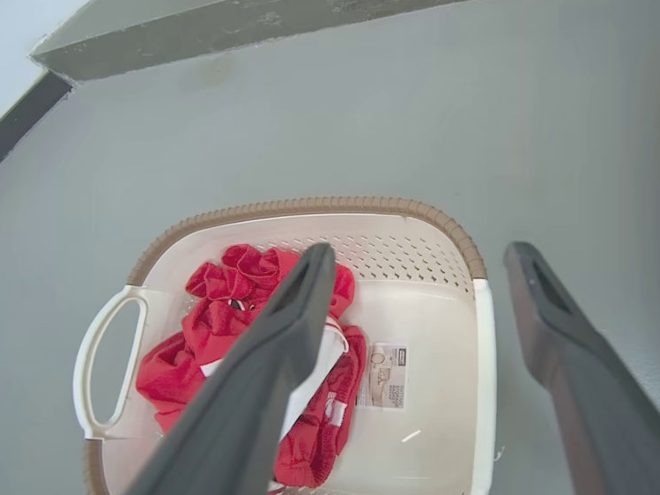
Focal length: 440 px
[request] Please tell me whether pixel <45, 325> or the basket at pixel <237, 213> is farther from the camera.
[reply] Pixel <45, 325>.
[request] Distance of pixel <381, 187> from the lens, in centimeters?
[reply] Approximately 44.9 centimeters.
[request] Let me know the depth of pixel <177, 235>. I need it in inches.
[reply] Approximately 14.2 inches.
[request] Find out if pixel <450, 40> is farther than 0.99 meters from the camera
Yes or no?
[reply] No.
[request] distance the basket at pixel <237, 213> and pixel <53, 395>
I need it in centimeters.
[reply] Approximately 41.6 centimeters.
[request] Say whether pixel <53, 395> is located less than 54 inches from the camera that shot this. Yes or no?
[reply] Yes.
